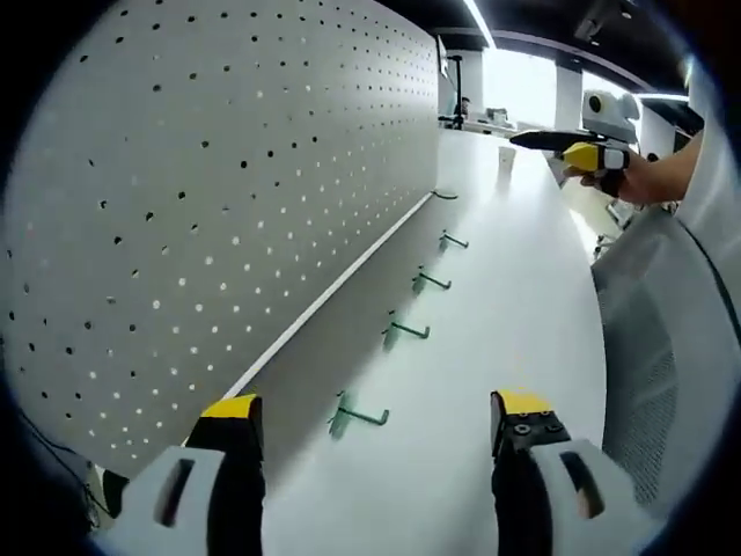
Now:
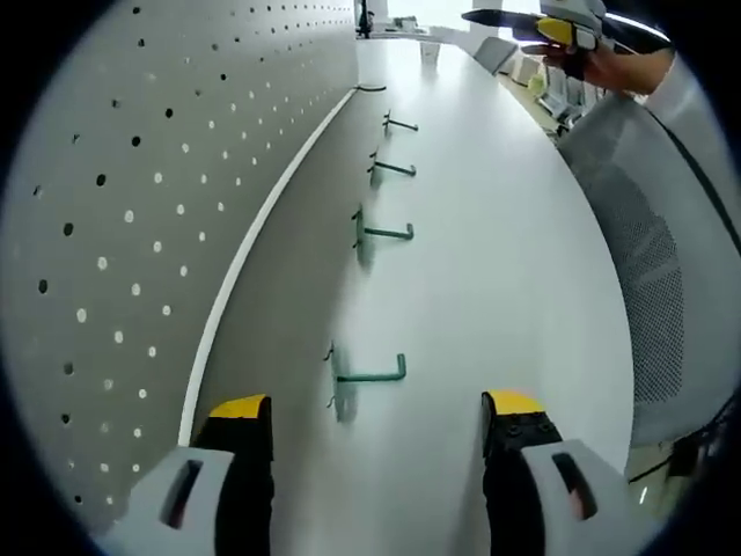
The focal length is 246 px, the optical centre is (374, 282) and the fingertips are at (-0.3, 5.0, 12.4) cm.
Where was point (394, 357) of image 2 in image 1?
[382, 410]
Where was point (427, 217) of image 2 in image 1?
[448, 321]
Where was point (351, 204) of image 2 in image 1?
[391, 304]
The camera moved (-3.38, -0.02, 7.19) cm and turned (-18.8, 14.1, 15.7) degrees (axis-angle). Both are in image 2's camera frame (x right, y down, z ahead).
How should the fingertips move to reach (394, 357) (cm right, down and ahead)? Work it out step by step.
Same point in image 1: (382, 410)
Lens distortion: too large to triangulate
Depth by eye: about 13.9 cm
Right of the camera: about 1.2 cm
Down from the camera: about 4.4 cm
From the fingertips = (right, down, depth) - fingertips = (1.2, 4.4, 13.9) - (-0.3, 5.0, 12.4) = (1.5, -0.6, 1.5) cm
Is that point where the fingertips would close? maybe
